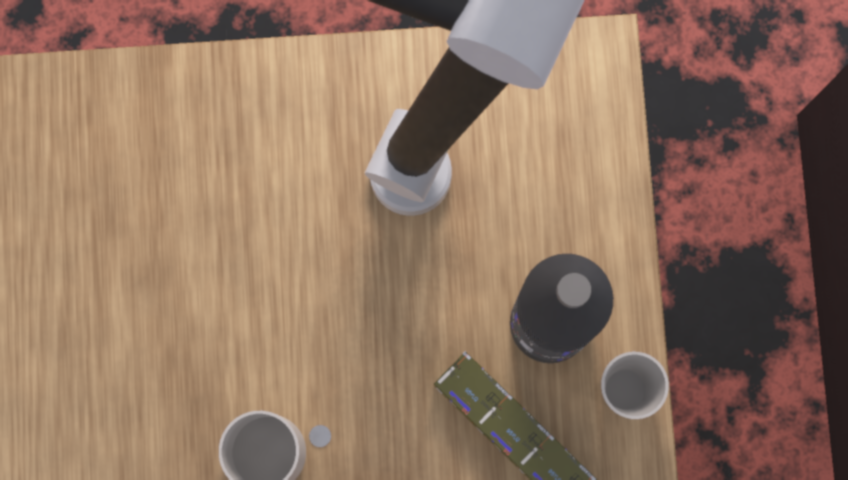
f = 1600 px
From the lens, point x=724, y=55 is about 2.5 meters away.
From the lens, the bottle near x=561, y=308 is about 1.5 meters away.
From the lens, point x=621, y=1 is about 2.5 meters away.
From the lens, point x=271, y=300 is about 1.8 meters away.
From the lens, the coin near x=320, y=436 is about 1.7 meters away.
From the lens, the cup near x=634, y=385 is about 1.7 meters away.
